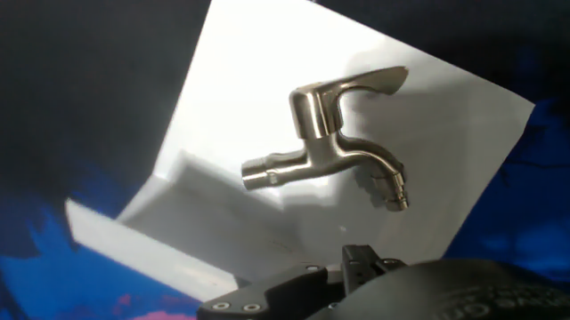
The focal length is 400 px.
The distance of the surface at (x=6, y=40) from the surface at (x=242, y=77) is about 0.161 meters.
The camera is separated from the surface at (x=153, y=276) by 0.308 meters.
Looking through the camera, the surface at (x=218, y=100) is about 0.267 meters away.
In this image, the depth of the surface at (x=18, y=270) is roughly 0.315 meters.
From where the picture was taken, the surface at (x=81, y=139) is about 0.282 meters away.
